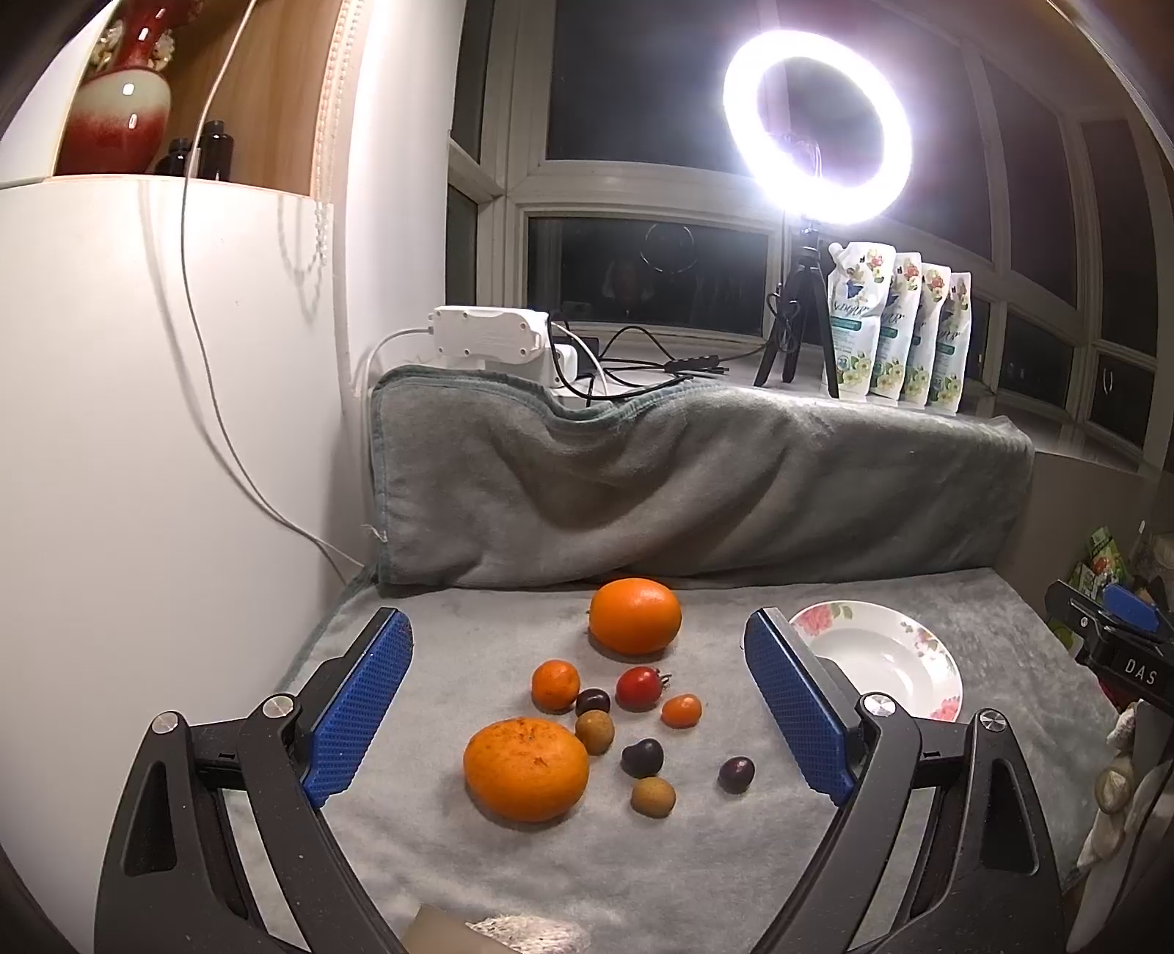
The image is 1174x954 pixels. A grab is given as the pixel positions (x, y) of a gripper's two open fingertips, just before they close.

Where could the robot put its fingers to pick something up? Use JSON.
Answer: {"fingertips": [[599, 685], [682, 685]]}

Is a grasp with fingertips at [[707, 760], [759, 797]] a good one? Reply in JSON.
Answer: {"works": true}

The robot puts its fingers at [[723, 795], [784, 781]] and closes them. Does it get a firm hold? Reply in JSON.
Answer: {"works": false, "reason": "slips"}

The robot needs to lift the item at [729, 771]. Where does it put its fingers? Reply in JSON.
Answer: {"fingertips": [[706, 762], [765, 788]]}

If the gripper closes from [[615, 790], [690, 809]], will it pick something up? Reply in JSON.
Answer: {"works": true}

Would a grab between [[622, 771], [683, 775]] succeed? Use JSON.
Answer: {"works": false, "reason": "slips"}

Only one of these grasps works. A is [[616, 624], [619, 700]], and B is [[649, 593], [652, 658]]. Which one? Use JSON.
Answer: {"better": "B", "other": "finger_hits_object"}

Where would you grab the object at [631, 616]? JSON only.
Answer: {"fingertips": [[582, 619], [685, 622]]}

